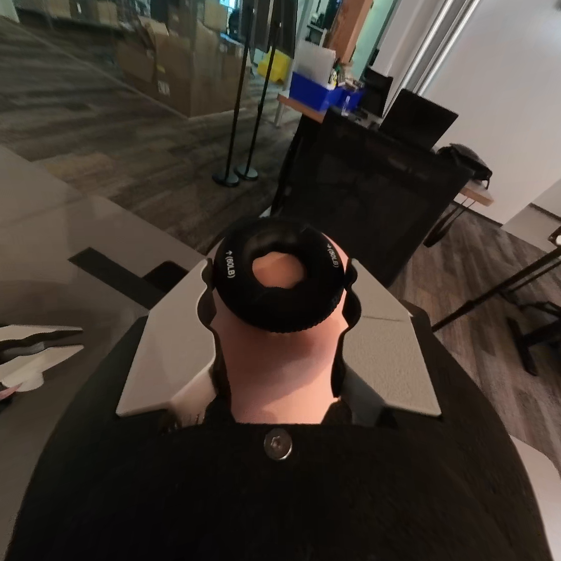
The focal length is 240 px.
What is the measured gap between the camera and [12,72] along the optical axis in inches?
87.00

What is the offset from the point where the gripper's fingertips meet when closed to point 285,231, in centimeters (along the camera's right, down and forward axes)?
(0.4, -1.7, -0.7)

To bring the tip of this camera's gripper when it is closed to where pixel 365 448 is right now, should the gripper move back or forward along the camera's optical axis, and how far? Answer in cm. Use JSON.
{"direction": "back", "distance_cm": 10.4}

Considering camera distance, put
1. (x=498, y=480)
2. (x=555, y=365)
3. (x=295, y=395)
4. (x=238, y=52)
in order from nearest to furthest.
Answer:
(x=498, y=480)
(x=295, y=395)
(x=555, y=365)
(x=238, y=52)

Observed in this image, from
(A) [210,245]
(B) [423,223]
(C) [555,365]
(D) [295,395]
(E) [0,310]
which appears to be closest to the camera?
(D) [295,395]

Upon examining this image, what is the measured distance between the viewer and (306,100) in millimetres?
1218

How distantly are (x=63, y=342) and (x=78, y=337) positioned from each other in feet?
0.07

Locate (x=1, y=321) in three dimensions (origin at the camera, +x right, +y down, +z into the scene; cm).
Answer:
(-43.1, 6.3, 36.3)

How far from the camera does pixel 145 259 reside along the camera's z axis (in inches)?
20.32

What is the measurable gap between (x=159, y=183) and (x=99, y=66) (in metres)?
2.62

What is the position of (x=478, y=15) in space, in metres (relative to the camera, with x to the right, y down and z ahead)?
(2.194, -2.943, 2.609)

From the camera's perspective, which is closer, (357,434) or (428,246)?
(357,434)

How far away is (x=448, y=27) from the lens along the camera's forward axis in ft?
8.89

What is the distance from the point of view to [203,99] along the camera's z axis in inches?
111.54

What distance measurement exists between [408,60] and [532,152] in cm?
200.8

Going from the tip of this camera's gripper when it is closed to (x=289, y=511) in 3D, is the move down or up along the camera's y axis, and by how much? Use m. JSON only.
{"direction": "down", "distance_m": 0.054}

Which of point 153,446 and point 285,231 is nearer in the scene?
point 153,446

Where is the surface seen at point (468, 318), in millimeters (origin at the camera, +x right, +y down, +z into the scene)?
(1550, 315, 1943)

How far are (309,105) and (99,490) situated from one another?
60.20 inches

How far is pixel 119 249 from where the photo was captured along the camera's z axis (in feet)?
1.68

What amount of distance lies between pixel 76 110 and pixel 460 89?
4303 mm

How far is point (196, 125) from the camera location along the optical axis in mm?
2721

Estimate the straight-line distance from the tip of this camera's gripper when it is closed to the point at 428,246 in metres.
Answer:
1.90

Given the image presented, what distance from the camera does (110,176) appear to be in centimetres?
169.7

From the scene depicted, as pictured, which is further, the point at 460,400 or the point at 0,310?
the point at 0,310

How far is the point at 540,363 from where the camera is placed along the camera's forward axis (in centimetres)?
186.2

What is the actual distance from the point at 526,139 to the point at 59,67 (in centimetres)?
561.9
